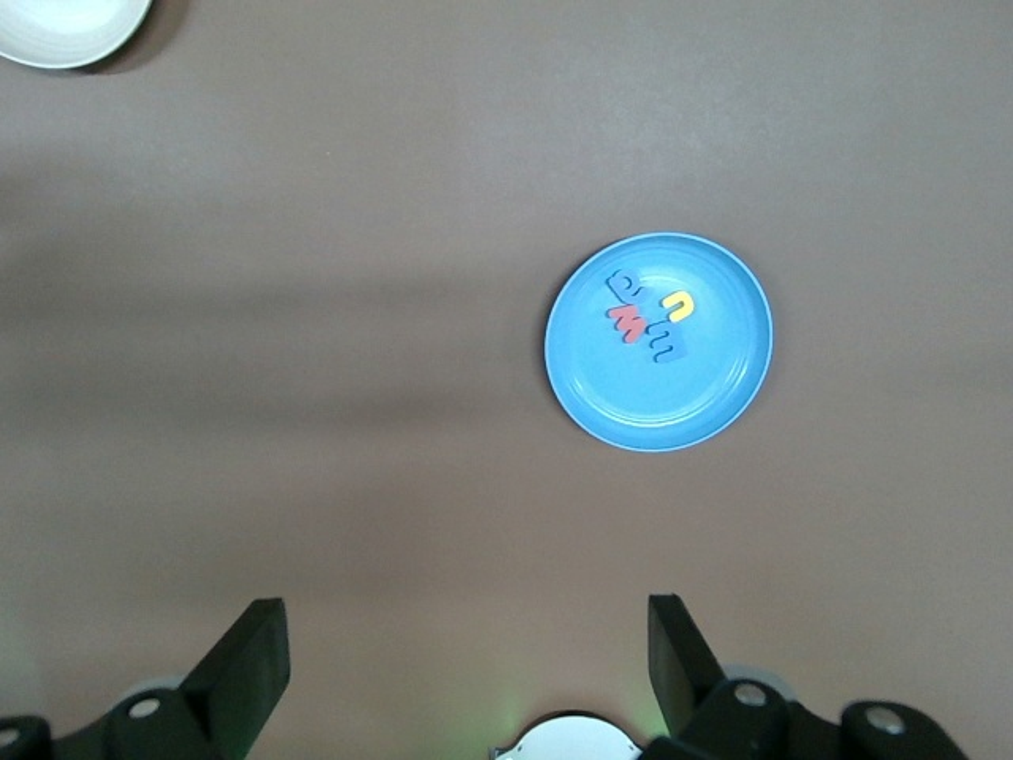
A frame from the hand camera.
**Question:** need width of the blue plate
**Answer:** approx. 7.7 inches

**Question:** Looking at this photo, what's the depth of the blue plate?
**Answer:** approx. 21.6 inches

